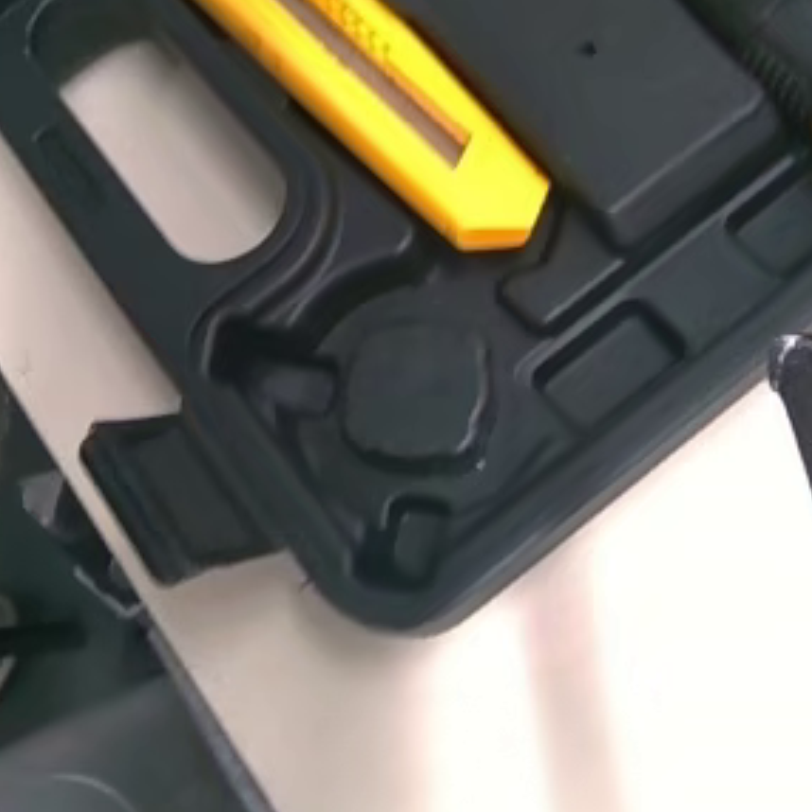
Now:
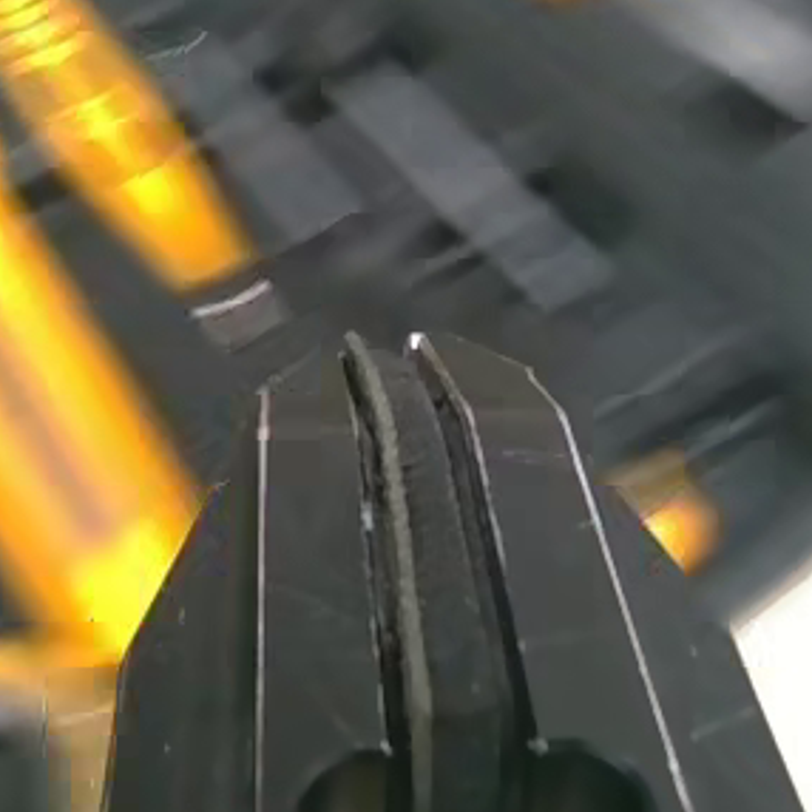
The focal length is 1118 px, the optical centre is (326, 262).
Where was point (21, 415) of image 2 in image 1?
[368, 67]
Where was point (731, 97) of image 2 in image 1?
out of view
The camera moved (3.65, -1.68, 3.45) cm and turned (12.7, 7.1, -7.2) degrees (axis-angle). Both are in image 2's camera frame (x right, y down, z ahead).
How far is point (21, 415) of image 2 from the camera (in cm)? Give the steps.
Same point in image 1: (368, 67)
Lens distortion: small
Corrected for the turn = (368, 67) rotated by (-12.7, -7.1, 7.2) degrees = (238, 314)
Disparity in x = 238 − 21 = 217 px
Pixels from centre = 238 − 326 = -88 px
Depth = (focal length × move right − pixels from centre × move ahead) / disparity = (1118 × 3.65 − (-88) × 3.45) / 217 = (4080.7 − (-303.6)) / 217 = 4384.3 / 217 = 20.2 cm
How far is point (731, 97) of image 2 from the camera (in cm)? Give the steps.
Same point in image 1: out of view, so can't triangulate
Depth by eye ≈ 23.5 cm
